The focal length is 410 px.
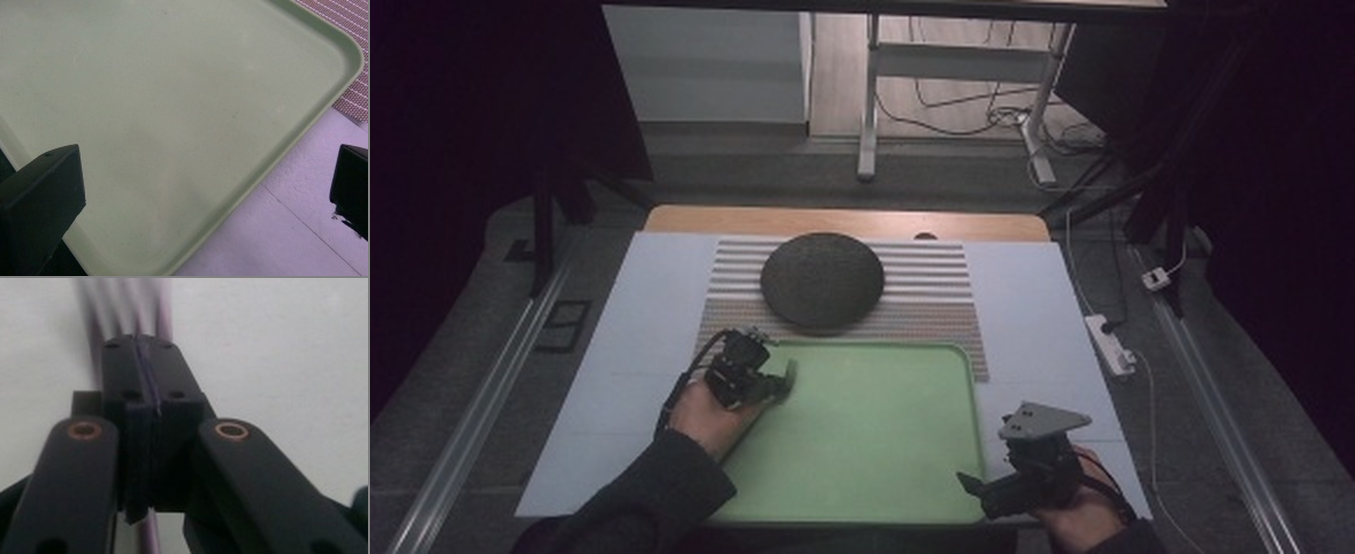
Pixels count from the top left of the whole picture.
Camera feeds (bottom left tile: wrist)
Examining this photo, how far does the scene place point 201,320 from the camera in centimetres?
12.9

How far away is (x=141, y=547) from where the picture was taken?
0.106m

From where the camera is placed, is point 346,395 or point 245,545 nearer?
point 245,545

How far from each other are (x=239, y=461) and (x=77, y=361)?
0.060 m

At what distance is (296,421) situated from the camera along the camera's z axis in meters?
0.136

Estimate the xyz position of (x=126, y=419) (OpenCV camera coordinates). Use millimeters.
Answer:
(-12, 1, 82)

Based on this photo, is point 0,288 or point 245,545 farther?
point 0,288

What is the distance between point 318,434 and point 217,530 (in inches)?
2.72

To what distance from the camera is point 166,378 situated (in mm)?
91

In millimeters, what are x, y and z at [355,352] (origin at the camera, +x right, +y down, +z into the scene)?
(55, -21, 146)

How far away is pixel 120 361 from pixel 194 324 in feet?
0.131

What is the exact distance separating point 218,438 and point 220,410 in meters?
0.046

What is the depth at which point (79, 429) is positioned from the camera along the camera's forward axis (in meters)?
0.079

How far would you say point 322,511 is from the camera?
0.065 metres

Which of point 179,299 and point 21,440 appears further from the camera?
point 179,299

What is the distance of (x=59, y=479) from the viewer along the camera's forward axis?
0.209 ft

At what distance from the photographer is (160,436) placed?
85 mm
